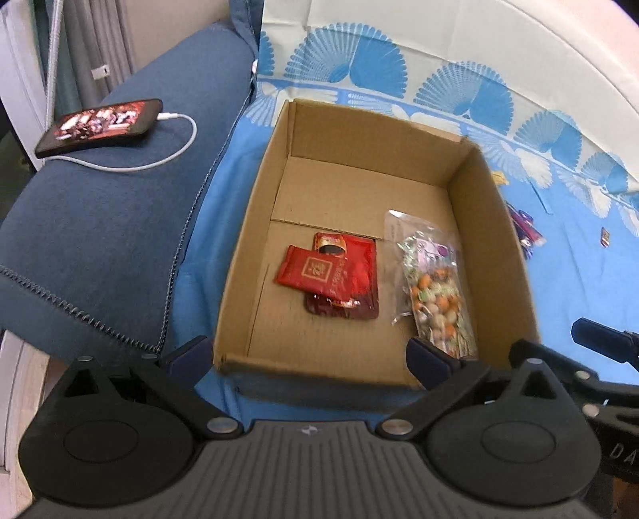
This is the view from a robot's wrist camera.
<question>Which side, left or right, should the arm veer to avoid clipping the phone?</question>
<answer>right</answer>
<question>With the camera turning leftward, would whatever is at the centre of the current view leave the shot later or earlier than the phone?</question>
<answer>earlier</answer>
